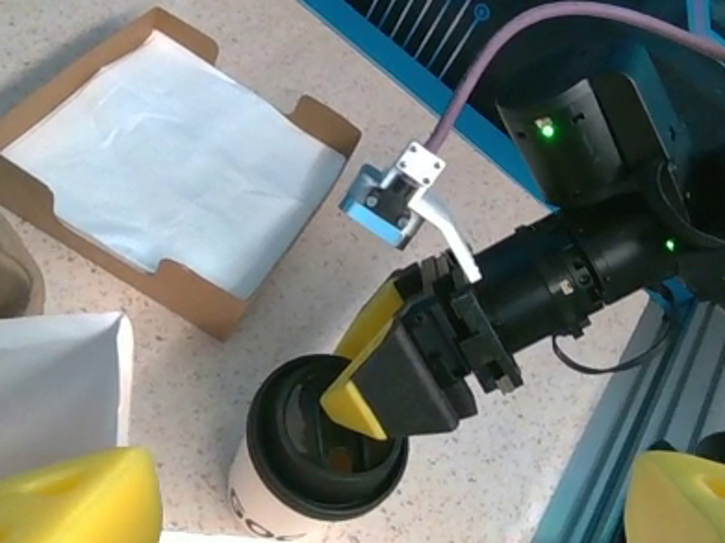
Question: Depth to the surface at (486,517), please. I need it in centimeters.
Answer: 52.2

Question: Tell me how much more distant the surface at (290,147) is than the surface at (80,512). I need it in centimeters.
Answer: 53.4

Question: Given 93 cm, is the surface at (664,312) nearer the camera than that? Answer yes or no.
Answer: yes

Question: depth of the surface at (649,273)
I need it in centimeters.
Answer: 34.9

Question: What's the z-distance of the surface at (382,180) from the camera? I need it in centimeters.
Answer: 34.9

